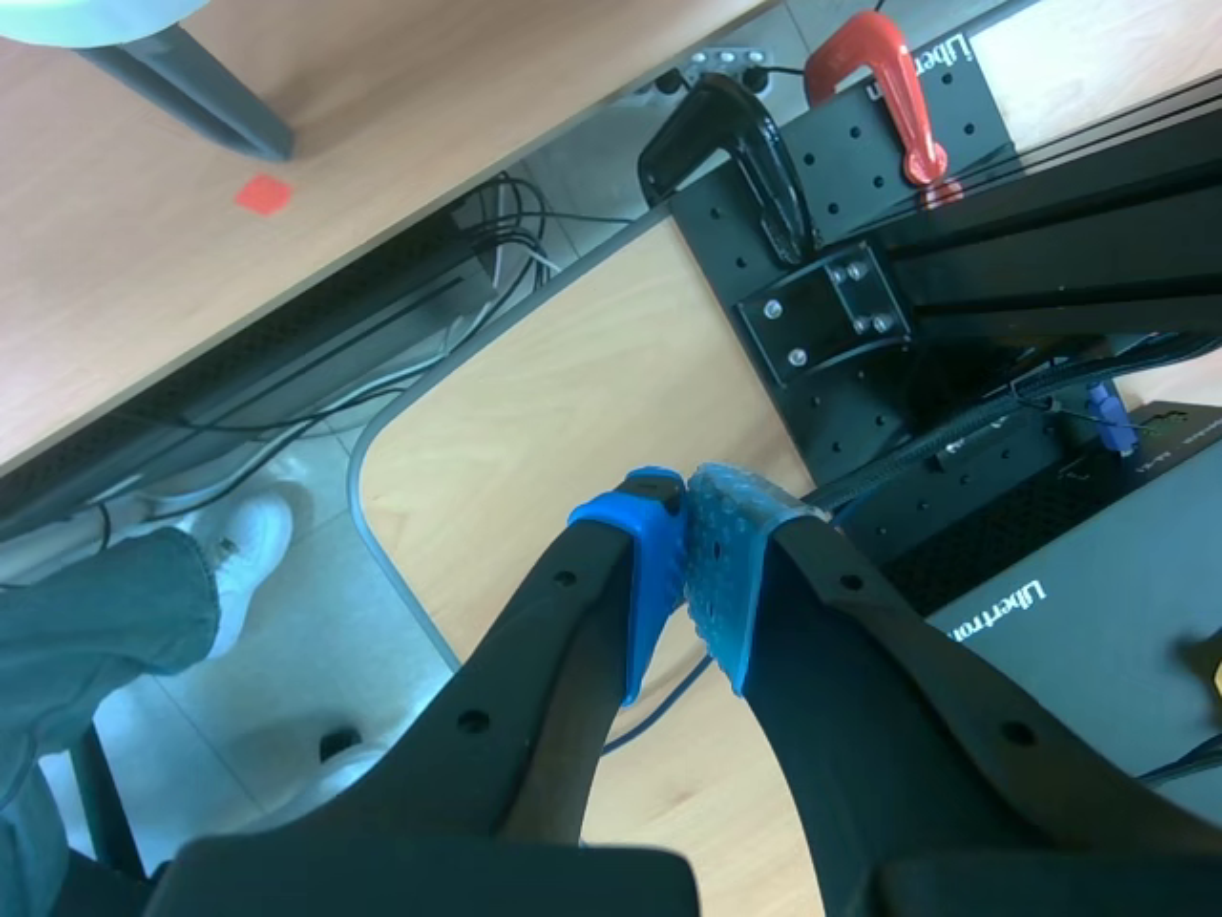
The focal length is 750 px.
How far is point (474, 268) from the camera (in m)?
0.65
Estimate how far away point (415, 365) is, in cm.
105.3
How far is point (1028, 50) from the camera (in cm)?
42.3
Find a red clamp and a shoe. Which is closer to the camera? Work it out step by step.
Red clamp: pixel (867, 39), depth ≈ 40.0 cm
Shoe: pixel (249, 543), depth ≈ 106.9 cm
Depths: 40.0 < 106.9
Closer: red clamp
